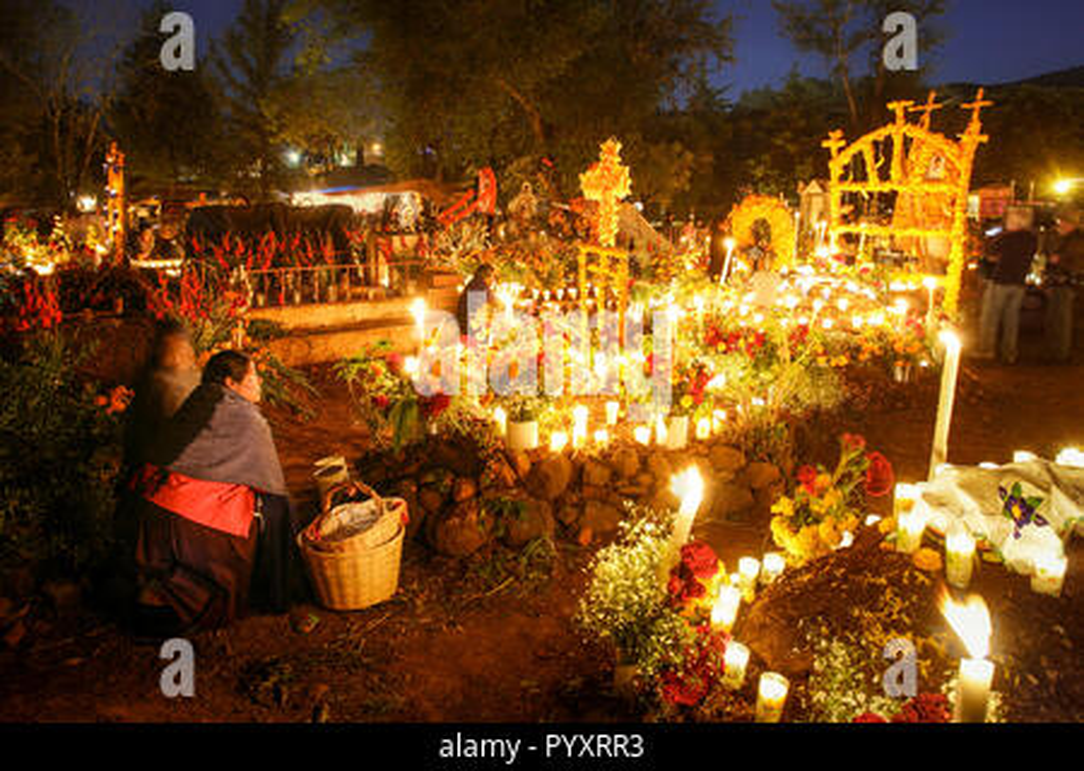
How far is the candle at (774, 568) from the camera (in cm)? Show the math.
Edge pixels: (772, 551), (772, 583)
Physical size ≈ 18.9 cm
Size in the image = 583 - 551 = 32 px
Focal length ≈ 720 px
Distance = focal length * physical size / size in the image = 720 * 18.9 / 32 = 425.2 cm
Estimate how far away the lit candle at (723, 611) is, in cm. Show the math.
Edge pixels: (731, 585), (719, 631)
Physical size ≈ 24.2 cm
Size in the image = sqrt((731 - 719)^2 + (631 - 585)^2) = 48 px
Distance = focal length * physical size / size in the image = 720 * 24.2 / 48 = 363.0 cm
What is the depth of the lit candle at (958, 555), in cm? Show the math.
Edge pixels: (960, 529), (958, 589)
Physical size ≈ 28.3 cm
Size in the image = sqrt((960 - 958)^2 + (589 - 529)^2) = 60 px
Distance = focal length * physical size / size in the image = 720 * 28.3 / 60 = 339.6 cm
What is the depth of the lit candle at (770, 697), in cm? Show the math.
Edge pixels: (775, 672), (768, 722)
Physical size ≈ 21.2 cm
Size in the image = sqrt((775 - 768)^2 + (722 - 672)^2) = 50 px
Distance = focal length * physical size / size in the image = 720 * 21.2 / 50 = 305.3 cm
